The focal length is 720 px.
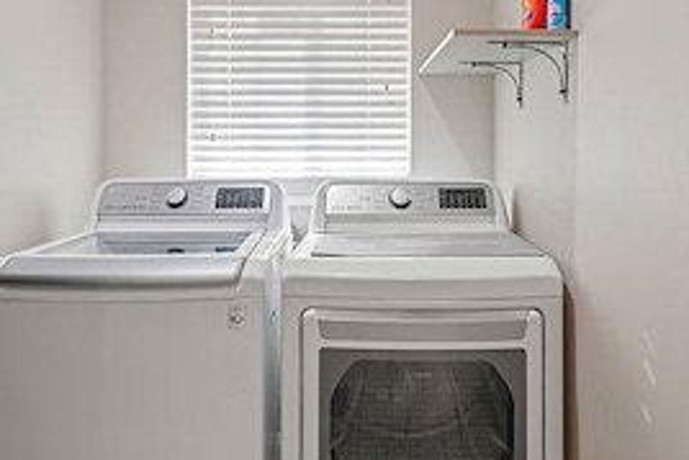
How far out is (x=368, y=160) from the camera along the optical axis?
9.49 feet

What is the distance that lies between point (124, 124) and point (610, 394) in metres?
2.10

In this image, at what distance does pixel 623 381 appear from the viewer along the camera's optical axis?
4.81 feet

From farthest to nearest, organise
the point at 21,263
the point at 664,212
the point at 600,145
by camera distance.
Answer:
the point at 21,263 > the point at 600,145 > the point at 664,212

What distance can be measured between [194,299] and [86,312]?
255mm

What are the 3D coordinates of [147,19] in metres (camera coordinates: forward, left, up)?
(2.82, 0.78, 0.85)

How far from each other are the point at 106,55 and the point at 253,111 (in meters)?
0.62

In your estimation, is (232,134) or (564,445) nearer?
(564,445)

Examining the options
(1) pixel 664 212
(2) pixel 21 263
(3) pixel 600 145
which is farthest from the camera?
(2) pixel 21 263

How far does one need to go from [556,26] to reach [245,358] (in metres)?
1.12

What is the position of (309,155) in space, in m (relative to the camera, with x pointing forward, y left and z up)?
(2.90, 0.14, 0.31)

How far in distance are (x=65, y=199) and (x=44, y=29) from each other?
1.90 ft

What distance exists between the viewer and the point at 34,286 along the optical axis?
178 cm

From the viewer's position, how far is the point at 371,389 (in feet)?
6.09

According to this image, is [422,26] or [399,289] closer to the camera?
[399,289]

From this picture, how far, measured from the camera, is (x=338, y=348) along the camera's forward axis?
5.98ft

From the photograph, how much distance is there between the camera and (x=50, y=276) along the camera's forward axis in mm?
1774

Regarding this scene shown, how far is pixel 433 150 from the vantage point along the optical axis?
2857 millimetres

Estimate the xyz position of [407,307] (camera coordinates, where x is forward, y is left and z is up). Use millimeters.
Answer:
(1785, -156, -177)

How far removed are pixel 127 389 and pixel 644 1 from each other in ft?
4.69

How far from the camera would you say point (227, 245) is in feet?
7.64

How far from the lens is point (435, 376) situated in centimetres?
184

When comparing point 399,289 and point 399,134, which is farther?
point 399,134
